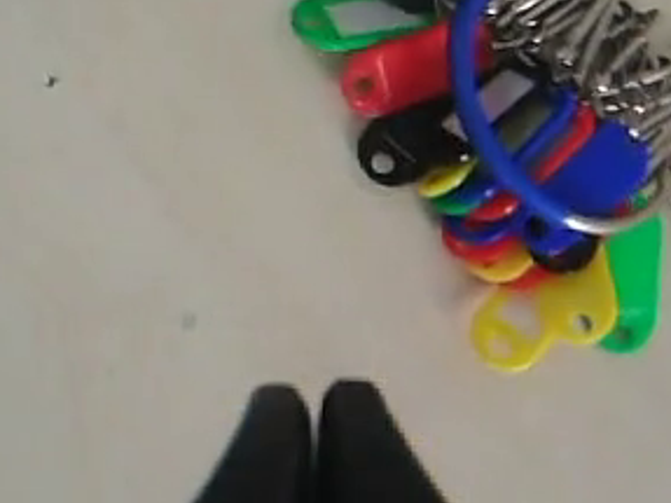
Say the depth of point (405, 12).
A. 147.4 cm
B. 71.3 cm
C. 34.4 cm
D. 16.7 cm
C. 34.4 cm
Work out how far point (520, 270) is from the camera's viewpoint.
A. 33.9 cm
B. 116.9 cm
C. 62.9 cm
D. 18.2 cm
A. 33.9 cm
Tell me how far into the scene point (241, 171) sits, measured from the camera.
A. 120.8 cm
B. 63.2 cm
C. 33.1 cm
D. 230.8 cm
C. 33.1 cm
How far does point (405, 12) sit from point (450, 216)?
A. 6.3 cm
B. 21.6 cm
C. 11.7 cm
A. 6.3 cm
How far away from the viewer does point (450, 216) sit?
A. 34.1 cm
B. 13.2 cm
C. 21.2 cm
D. 54.8 cm
A. 34.1 cm
From this vantage point, how far off is point (634, 181)?
A. 33.7 cm
B. 63.8 cm
A. 33.7 cm
